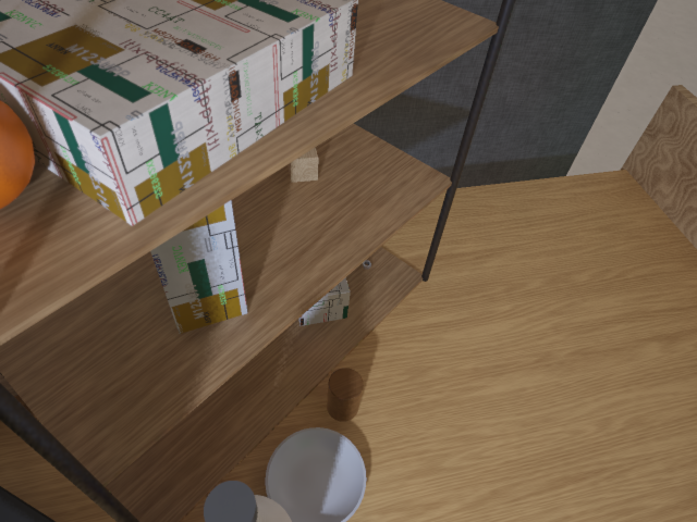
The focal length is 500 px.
Question: If I drew a straight line from pixel [298, 152] to the bowl near [316, 476], how long would it be (inches)? Answer in JSON.
Answer: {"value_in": 16.2}

Question: Which of the cylinder near [344, 394] and pixel [47, 311] is the camera farther from? Answer in JSON.
Answer: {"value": "cylinder near [344, 394]"}

Question: Pick the farther one: the bowl near [316, 476] or pixel [37, 298]. Answer in JSON.
Answer: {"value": "bowl near [316, 476]"}

Question: quick check: pixel [424, 245] or pixel [379, 123] closer to cam? Answer in JSON.
Answer: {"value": "pixel [424, 245]"}

